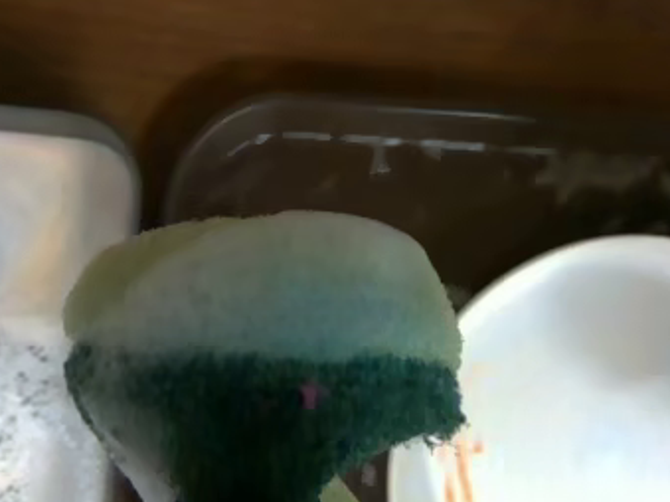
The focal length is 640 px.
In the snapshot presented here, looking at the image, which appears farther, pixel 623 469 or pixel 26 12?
pixel 623 469

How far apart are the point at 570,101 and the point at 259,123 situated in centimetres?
12.9

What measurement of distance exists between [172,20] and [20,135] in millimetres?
74

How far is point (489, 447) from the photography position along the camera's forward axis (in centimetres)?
28.0

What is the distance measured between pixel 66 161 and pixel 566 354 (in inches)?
8.57

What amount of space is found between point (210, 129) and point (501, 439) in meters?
0.176

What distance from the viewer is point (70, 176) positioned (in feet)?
0.782

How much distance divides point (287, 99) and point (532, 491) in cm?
19.5

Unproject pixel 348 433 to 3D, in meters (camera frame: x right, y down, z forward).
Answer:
(0.001, 0.021, 0.076)

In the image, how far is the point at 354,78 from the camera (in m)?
0.262

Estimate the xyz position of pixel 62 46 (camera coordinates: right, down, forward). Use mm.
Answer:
(-107, -80, 240)

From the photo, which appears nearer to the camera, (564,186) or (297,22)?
(297,22)

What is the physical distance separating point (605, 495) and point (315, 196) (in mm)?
180

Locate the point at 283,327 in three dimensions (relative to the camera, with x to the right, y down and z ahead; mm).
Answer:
(-6, 9, 76)

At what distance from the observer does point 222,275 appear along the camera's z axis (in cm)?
7.8

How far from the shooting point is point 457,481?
0.914 ft

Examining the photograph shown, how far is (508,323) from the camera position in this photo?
27.1 centimetres

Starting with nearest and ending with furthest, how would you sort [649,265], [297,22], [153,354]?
[153,354] → [297,22] → [649,265]

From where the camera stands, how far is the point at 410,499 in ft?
0.889

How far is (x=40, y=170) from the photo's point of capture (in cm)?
23.6

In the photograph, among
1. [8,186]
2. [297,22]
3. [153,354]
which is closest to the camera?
[153,354]

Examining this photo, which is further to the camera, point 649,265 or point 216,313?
point 649,265

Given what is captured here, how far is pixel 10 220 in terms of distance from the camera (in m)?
0.235
